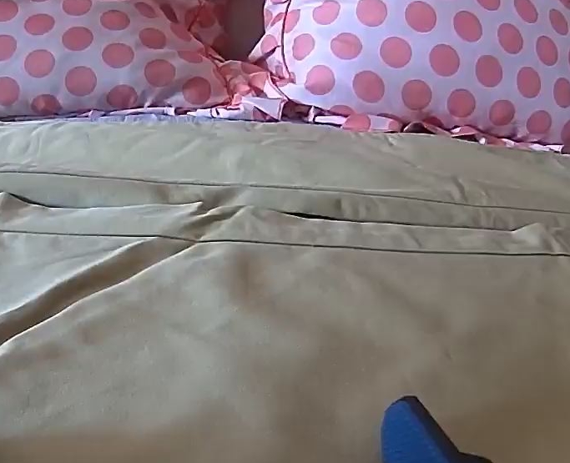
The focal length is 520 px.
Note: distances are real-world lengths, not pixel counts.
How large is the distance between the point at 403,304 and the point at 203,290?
2.73 inches

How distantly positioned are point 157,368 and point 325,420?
0.05 m

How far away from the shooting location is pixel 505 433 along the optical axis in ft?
0.40

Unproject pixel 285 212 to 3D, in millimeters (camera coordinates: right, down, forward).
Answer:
(0, -9, 235)

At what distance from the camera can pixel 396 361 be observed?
0.15 meters

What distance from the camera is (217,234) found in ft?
0.68

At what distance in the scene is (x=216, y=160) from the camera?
11.17 inches

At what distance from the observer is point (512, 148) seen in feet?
1.35

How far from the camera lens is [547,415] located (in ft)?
0.42

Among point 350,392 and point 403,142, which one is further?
point 403,142

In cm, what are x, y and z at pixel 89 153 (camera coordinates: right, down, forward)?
(-10.9, -4.6, 27.4)

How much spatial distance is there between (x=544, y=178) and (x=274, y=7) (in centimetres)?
32.0

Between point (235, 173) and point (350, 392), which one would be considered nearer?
point (350, 392)

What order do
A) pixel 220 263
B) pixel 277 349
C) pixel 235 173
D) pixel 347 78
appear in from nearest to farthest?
pixel 277 349
pixel 220 263
pixel 235 173
pixel 347 78

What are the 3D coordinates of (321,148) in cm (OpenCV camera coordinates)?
(2.4, -5.3, 32.8)

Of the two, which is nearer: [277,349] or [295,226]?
[277,349]

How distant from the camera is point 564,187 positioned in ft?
1.08

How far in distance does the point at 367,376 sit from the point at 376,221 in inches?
4.55

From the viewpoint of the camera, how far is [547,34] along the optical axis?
419mm

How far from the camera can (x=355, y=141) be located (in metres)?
0.36

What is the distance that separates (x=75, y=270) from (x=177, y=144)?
0.14 m

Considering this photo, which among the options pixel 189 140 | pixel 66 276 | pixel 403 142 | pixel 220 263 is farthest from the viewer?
pixel 403 142

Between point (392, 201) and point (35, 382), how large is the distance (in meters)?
0.18
